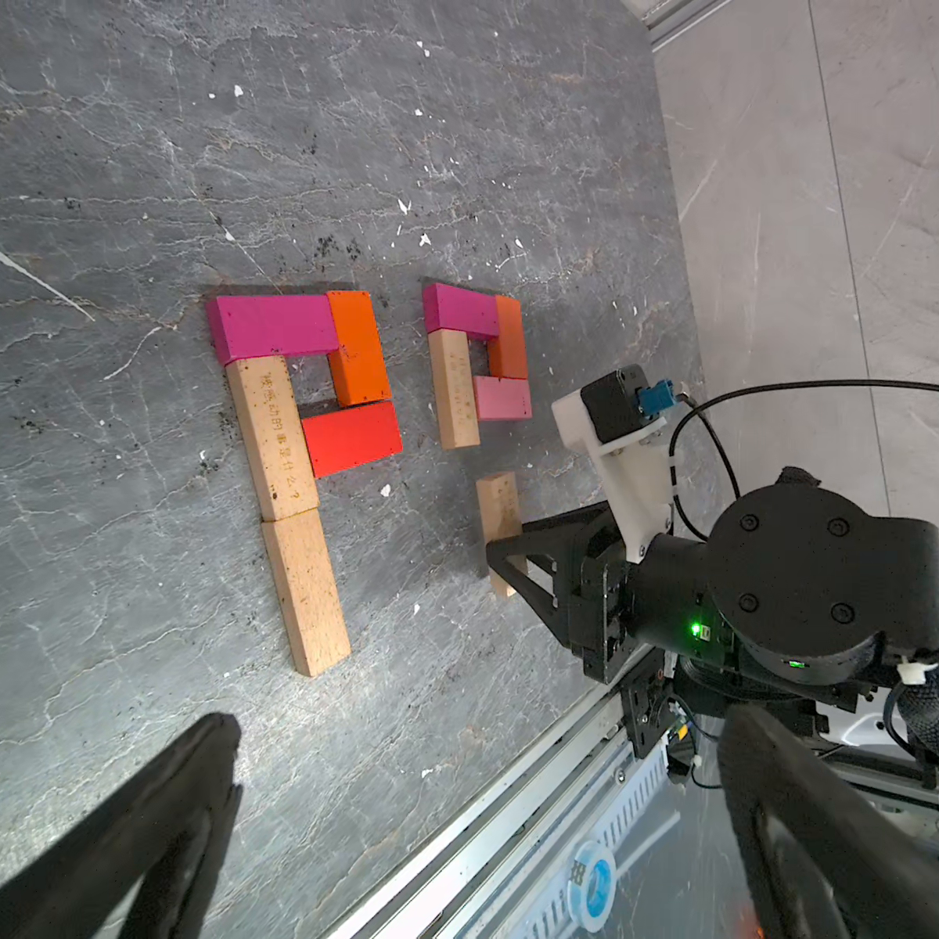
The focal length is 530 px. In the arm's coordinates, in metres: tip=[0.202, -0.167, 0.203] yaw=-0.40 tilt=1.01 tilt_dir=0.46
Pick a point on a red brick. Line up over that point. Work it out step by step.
Red brick: at (352, 439)
Going straight down, the gripper lands at: (163, 654)
Error right in the image ~ 0.074 m
Error up in the image ~ 0.099 m
Image right, in the arm's axes = (cos(yaw), sin(yaw)) = (cos(-0.40), sin(-0.40)) = (0.921, -0.389)
Image up, in the arm's axes = (-sin(yaw), cos(yaw)) = (0.389, 0.921)
Move = error right * image right + error up * image up = 0.074 * (0.921, -0.389) + 0.099 * (0.389, 0.921) = (0.107, 0.062) m
New position = tip + move = (0.202, -0.167) + (0.107, 0.062) = (0.309, -0.105) m
Length of the move = sqrt(0.107**2 + 0.062**2) = 0.124 m
Lined up already (within 0.02 m)? 0.124 >= 0.02, so no
